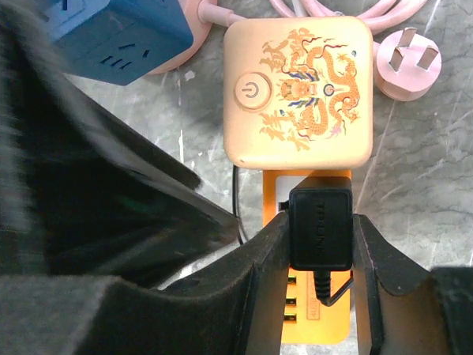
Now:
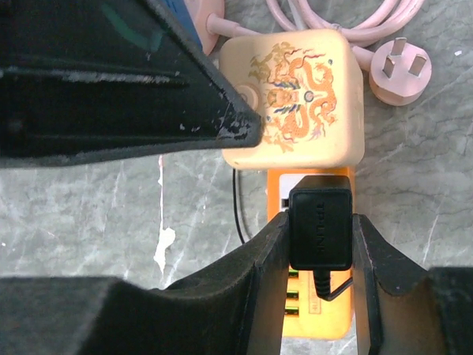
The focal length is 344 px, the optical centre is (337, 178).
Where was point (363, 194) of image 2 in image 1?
[400, 212]
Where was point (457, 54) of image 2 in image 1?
out of view
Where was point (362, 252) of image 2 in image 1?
on the gripper
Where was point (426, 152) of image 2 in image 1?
[469, 169]
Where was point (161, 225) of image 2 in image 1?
hidden
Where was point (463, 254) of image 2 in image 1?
out of view
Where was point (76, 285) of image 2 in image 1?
on the gripper
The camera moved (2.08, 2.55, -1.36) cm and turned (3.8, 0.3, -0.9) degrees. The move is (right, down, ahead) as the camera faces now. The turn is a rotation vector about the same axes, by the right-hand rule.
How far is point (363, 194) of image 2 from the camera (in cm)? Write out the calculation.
In image 1: (400, 212)
Lens distortion: small
With the camera's turn undone = (400, 212) rotated by (-3.8, -0.3, 0.9) degrees = (398, 236)
Shift in y = 236 − 194 = 42 px
Pixels from centre = 236 − 178 = 58 px
Depth = (focal length × move down − pixels from centre × move ahead) ÷ shift = (344 × 2.55 − 58 × (-1.36)) ÷ 42 = (877.2 − (-78.88)) ÷ 42 = 956.08 ÷ 42 = 22.8 cm
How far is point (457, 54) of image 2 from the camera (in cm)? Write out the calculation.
In image 1: out of view, so can't triangulate
Depth ≈ 21.4 cm
